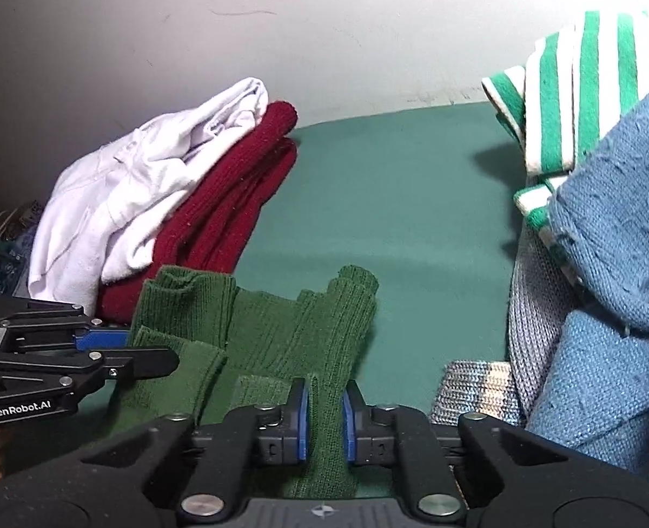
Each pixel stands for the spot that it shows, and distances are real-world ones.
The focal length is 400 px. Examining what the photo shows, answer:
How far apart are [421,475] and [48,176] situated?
91.8cm

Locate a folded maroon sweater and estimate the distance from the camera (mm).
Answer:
(240, 197), 293 mm

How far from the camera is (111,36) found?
364 mm

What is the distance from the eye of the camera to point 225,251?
0.28 m

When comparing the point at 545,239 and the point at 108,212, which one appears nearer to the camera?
the point at 545,239

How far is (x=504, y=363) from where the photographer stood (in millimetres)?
149

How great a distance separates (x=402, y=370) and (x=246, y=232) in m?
0.17

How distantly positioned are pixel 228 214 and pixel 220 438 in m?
0.22

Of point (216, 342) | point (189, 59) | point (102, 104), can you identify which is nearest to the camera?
point (216, 342)

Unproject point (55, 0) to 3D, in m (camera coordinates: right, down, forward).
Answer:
(-0.325, -0.329, 0.329)

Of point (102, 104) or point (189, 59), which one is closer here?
point (189, 59)

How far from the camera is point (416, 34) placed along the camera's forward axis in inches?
10.68

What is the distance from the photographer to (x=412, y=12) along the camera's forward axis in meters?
0.26

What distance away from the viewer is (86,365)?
175 mm

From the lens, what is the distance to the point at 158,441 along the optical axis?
74 mm

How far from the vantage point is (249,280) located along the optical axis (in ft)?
0.88

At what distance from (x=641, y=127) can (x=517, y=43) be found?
183 millimetres

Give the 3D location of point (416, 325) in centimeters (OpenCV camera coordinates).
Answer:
(4.4, 2.9, 19.0)

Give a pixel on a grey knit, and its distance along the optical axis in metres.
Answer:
(532,306), 0.154 metres
